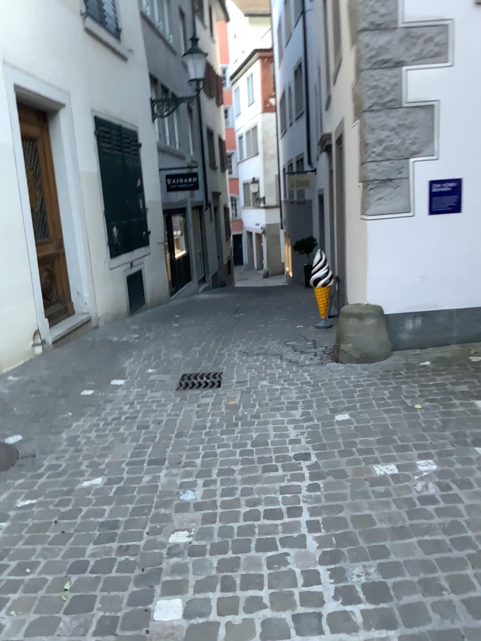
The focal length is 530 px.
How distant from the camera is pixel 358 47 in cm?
423

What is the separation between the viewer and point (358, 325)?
4477 mm

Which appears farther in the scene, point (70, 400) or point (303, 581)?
point (70, 400)

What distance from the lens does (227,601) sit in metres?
1.81

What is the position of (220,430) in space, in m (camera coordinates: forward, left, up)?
(3.31, 0.12, -0.73)

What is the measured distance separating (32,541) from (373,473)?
1.56 meters

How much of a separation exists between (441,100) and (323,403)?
264 centimetres

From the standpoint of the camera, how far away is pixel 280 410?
3551 mm

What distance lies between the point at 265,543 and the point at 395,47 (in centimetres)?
383

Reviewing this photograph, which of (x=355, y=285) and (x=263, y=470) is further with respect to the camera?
(x=355, y=285)

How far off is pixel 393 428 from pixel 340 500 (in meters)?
0.85

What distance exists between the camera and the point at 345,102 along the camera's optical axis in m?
4.56

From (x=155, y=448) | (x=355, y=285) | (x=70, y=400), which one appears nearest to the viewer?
(x=155, y=448)

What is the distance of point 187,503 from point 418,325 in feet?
9.62

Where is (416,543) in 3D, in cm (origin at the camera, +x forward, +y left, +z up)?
(198, -66, -86)

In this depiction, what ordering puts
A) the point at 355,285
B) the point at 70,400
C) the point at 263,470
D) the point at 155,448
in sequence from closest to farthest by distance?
the point at 263,470 → the point at 155,448 → the point at 70,400 → the point at 355,285

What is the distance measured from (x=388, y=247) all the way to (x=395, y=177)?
58cm

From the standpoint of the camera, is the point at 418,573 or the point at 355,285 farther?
the point at 355,285

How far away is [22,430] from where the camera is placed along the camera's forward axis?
3508 millimetres

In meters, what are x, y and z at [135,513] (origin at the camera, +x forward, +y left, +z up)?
(2.41, 0.47, -0.91)

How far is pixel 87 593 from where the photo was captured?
191cm

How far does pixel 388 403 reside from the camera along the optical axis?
345 cm

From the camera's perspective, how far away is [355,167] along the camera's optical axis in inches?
175
